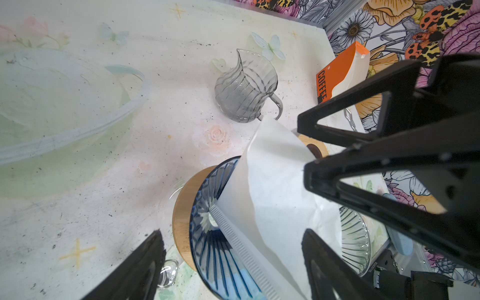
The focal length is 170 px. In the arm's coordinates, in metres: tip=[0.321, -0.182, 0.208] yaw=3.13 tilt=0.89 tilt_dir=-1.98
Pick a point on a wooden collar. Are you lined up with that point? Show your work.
Wooden collar: at (182, 208)
Spot straight below the gripper: (177, 220)
Gap right in the picture ~ -0.015 m, after correcting for the viewing angle (in raw pixels, the point is right of the landing spot)
Gap up in the picture ~ 0.017 m
Picture right, in the arm's axes = (cos(yaw), sin(yaw)) = (cos(3.13), sin(3.13)) = (-1.000, 0.012)
Picture up, in the arm's axes = (-sin(yaw), cos(yaw)) = (-0.012, -1.000)
Move = gap right * picture right + gap up * picture up = -0.015 * (-1.000, 0.012) + 0.017 * (-0.012, -1.000) = (0.015, -0.017) m
Goal = tip + move = (0.321, -0.182) + (0.015, -0.017) = (0.336, -0.199) m
Length of the move = sqrt(0.015**2 + (-0.017)**2) = 0.023 m
Lined up (within 0.02 m)? 0.023 >= 0.02, so no
